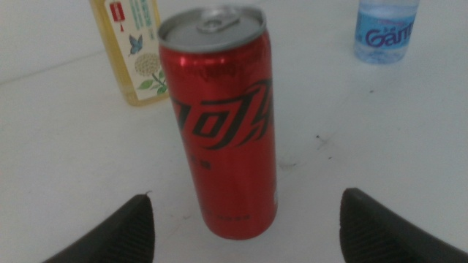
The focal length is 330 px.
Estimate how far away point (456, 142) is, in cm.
29.0
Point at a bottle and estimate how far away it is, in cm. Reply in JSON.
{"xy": [385, 15], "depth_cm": 36.5}
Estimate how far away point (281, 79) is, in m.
0.40
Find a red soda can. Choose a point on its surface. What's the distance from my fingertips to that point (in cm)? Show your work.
Where the fingertips would meet: at (248, 213), depth ≈ 11.9 cm
Red soda can: at (215, 47), depth ≈ 14.6 cm
Ahead = object depth − fingertip depth = 14.6 − 11.9 = 2.7 cm
Right of the fingertips ≈ -1.4 cm
Down from the fingertips ≈ -6.6 cm
Straight-line distance = √(ahead² + right² + down²) = √(2.7² + (-1.4)² + (-6.6)²) = 7.3 cm
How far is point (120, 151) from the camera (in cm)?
32.1
